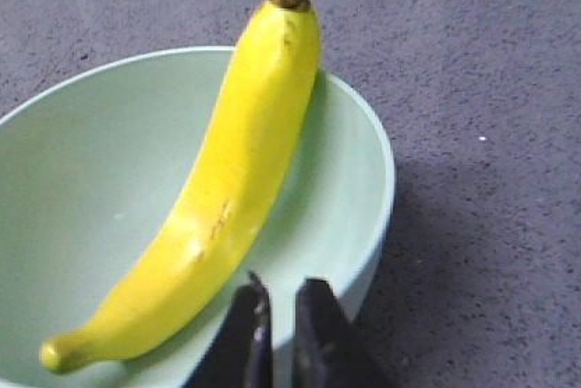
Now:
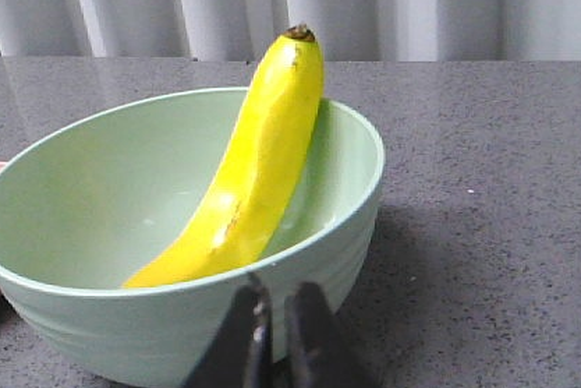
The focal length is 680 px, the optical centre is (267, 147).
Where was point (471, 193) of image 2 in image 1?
[483, 141]
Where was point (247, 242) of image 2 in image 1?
[236, 241]
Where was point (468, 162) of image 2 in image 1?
[479, 96]
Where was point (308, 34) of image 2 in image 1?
[302, 0]
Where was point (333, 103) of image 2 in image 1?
[330, 77]
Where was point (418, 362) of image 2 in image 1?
[427, 375]
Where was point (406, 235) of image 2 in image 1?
[410, 199]
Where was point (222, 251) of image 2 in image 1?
[209, 256]
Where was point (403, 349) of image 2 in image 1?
[410, 358]
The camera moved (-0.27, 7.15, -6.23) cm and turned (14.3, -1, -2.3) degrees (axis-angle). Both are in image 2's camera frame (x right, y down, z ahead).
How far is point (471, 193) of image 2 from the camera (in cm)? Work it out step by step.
Same point in image 1: (483, 141)
Lens distortion: small
With the camera's turn undone = (483, 141) rotated by (-14.3, 1, 2.3) degrees = (500, 324)
Shift in y = 324 - 193 = 131 px
Pixels from centre = 324 - 147 = 177 px
Depth = (focal length * move down - pixels from centre * move ahead) / shift = (680 * 7.15 - 177 * (-6.23)) / 131 = (4862 - (-1102.71)) / 131 = 5964.71 / 131 = 45.5 cm
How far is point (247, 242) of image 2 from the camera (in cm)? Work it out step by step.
Same point in image 1: (236, 241)
Lens distortion: small
With the camera's turn undone = (236, 241) rotated by (-14.3, 1, 2.3) degrees = (239, 423)
Shift in y = 423 - 242 = 181 px
Pixels from centre = 423 - 147 = 276 px
Depth = (focal length * move down - pixels from centre * move ahead) / shift = (680 * 7.15 - 276 * (-6.23)) / 181 = (4862 - (-1719.48)) / 181 = 6581.48 / 181 = 36.4 cm
